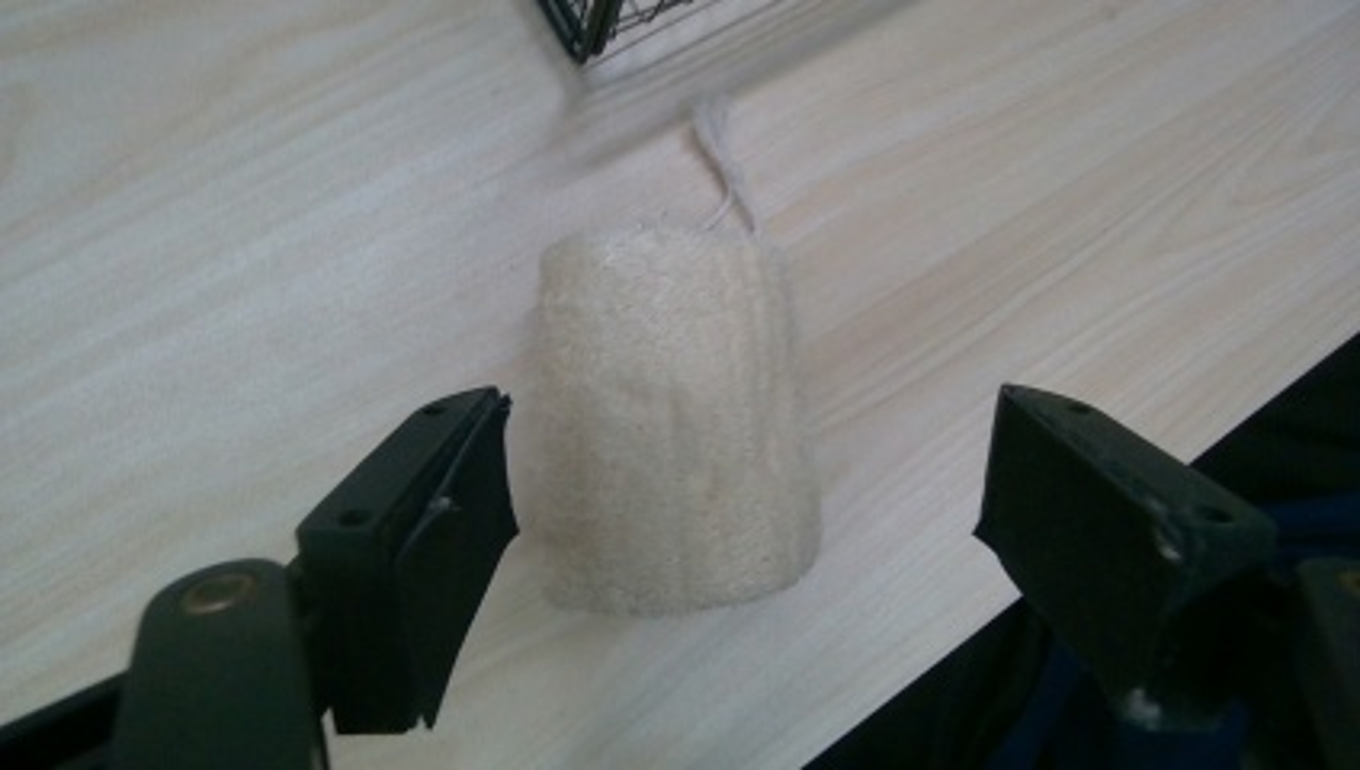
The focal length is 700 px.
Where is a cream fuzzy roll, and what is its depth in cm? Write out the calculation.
Location: (678, 521)
Endpoints: (673, 229), (673, 611)
Apparent span = 611 - 229 = 382 px
True span ≈ 7.5 cm
Depth = focal length · true span / apparent span = 700 · 7.5 / 382 = 13.7 cm
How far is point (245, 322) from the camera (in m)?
0.169
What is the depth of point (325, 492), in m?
0.174
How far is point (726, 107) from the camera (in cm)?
20.0
